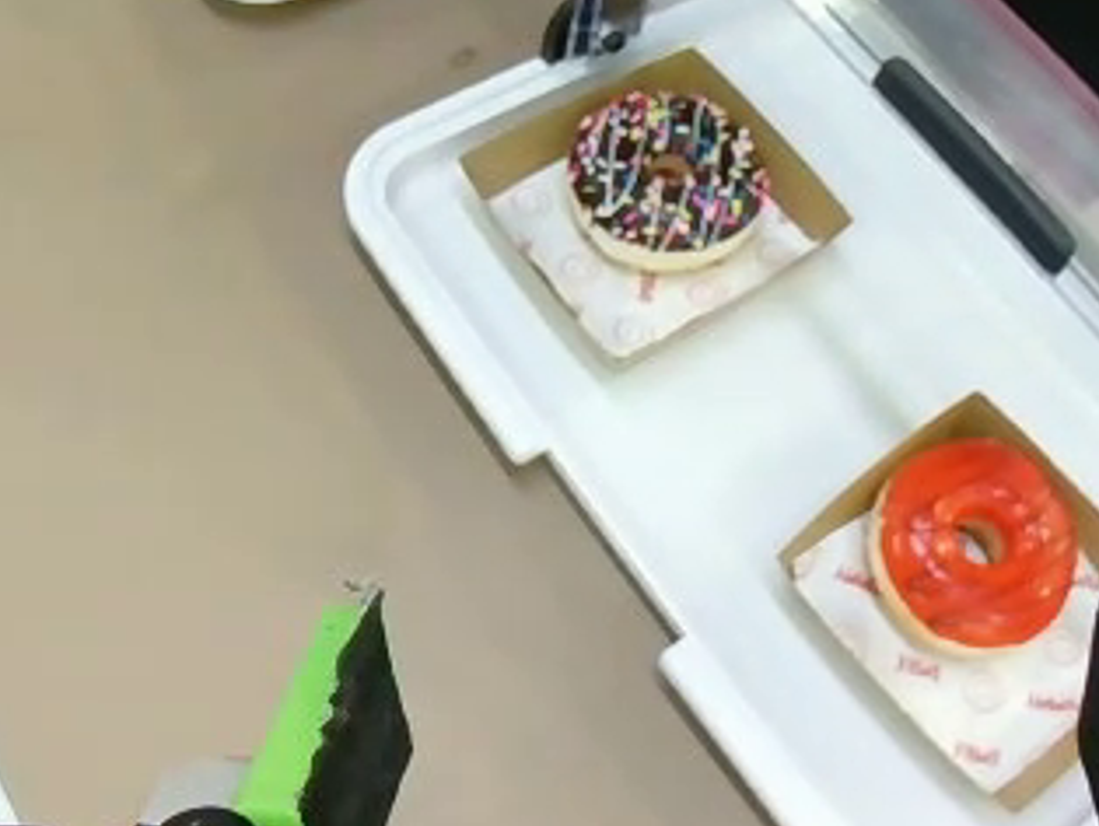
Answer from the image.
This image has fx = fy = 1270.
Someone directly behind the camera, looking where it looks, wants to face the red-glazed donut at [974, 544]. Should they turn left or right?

right

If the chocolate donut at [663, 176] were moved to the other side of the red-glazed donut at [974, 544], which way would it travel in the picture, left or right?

right

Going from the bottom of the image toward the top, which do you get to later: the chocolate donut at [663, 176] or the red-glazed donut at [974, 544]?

the chocolate donut

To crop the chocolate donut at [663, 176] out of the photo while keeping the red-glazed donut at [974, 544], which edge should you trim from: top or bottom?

top

